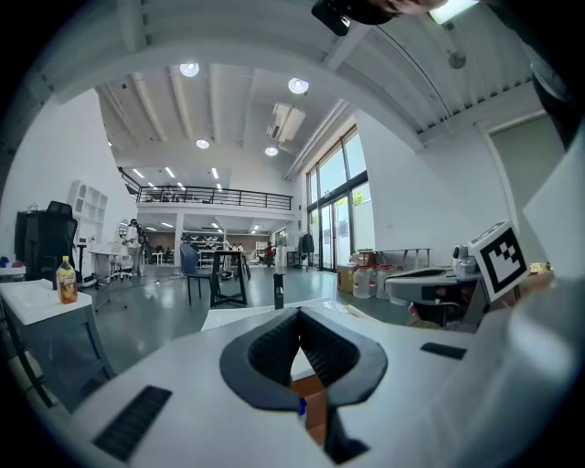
### Depth to point <319, 207>, please.
The camera is 5.06 meters from point <319, 207>.

### How far apart are point <316, 110> and point <259, 225> in real space, point to point?
Roughly 5.62 meters.

### At what distance from the camera does point <290, 239> appear?
Close to 6.94 meters.

### what is distance between point <276, 297> and point <290, 239>
6.39 meters

